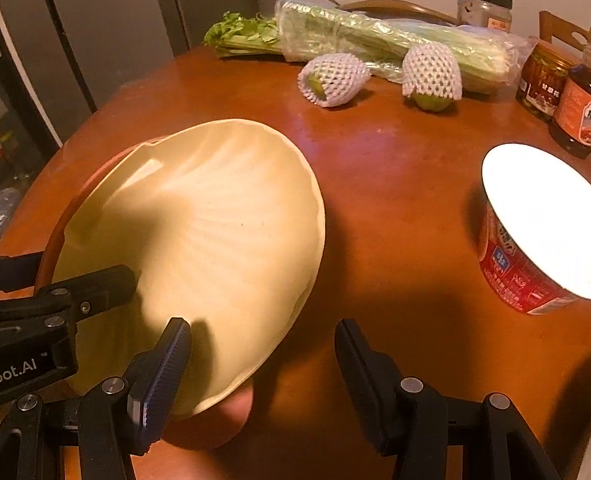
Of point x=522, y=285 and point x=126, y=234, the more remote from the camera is point x=126, y=234.
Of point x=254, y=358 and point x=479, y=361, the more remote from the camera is point x=479, y=361.
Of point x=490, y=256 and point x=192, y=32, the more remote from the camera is point x=192, y=32.
